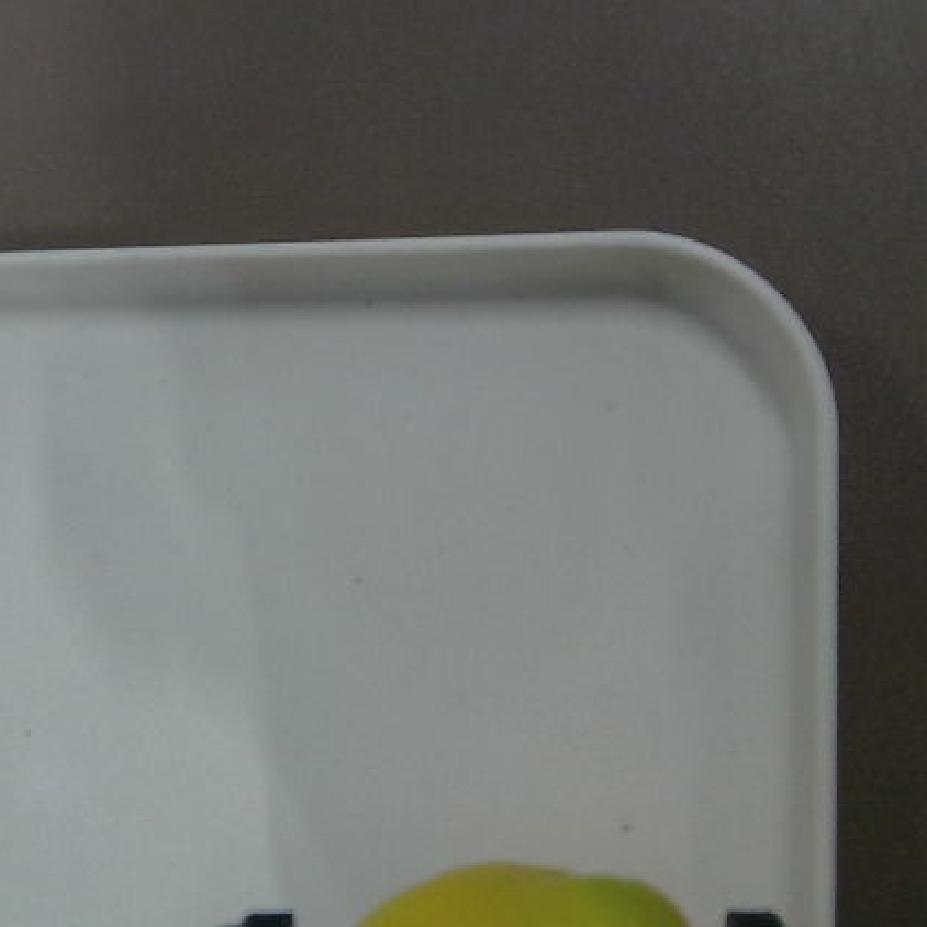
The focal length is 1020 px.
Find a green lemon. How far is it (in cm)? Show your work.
Position in the image: (484, 895)
Opposite edges: (400, 895), (662, 895)
Apparent size = 662 − 400 = 262 px
Actual size ≈ 4.7 cm
Depth = focal length × actual size ÷ apparent size = 1020 × 4.7 ÷ 262 = 18.3 cm
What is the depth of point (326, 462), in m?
0.20
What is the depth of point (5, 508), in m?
0.22
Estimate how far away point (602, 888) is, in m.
0.18
